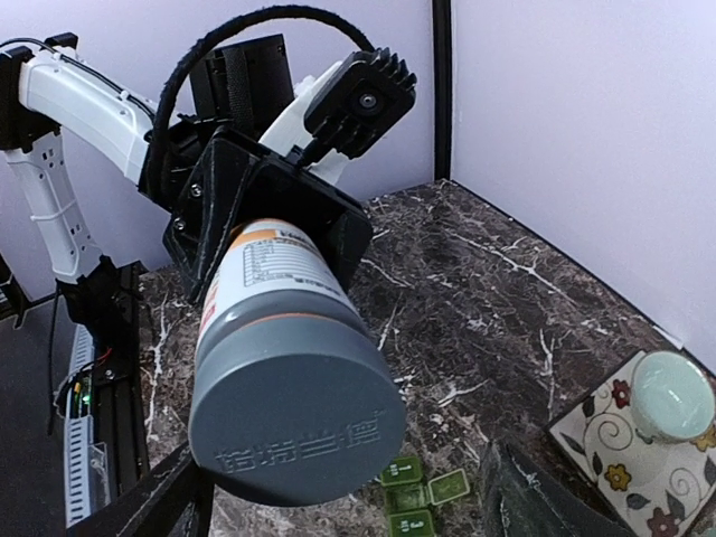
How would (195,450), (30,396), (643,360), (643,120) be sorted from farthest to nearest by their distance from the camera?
(30,396) > (643,120) > (643,360) > (195,450)

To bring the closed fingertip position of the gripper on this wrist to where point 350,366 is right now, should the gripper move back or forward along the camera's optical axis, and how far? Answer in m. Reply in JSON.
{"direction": "back", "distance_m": 0.017}

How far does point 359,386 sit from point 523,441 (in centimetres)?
37.8

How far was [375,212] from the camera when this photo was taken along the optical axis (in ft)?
2.516

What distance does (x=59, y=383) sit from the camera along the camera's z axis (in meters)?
0.461

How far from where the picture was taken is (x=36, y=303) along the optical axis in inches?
24.38

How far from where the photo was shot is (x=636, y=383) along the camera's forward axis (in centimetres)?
32.2

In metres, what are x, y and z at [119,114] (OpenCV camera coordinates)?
(-0.192, -0.130, 0.266)

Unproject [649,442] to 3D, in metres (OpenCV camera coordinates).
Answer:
(0.344, 0.197, 0.312)

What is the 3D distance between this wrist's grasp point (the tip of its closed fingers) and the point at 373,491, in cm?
30.2

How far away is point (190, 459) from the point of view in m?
0.082

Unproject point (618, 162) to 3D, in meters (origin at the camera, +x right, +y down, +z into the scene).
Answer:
(0.413, -0.163, 0.470)

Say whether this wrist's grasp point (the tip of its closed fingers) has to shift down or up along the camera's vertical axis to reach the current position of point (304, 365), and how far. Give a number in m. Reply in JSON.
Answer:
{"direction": "up", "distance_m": 0.033}

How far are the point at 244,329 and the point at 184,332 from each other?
513 millimetres

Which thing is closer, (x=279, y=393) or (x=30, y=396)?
(x=279, y=393)

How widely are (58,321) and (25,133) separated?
420 mm

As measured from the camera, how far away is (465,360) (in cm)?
46.1

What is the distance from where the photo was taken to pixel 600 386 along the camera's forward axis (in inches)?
14.82

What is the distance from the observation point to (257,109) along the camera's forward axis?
0.772 ft

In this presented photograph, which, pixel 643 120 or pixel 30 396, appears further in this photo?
pixel 30 396

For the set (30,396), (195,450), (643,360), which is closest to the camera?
(195,450)

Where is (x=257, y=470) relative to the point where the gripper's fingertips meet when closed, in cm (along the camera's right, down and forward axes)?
(-2.1, -0.5, -1.4)

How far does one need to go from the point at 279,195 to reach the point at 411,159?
734 mm

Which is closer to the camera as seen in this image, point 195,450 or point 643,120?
point 195,450

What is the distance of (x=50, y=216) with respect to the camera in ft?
1.201

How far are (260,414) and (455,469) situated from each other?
13.84 inches

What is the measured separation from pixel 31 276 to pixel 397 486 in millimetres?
776
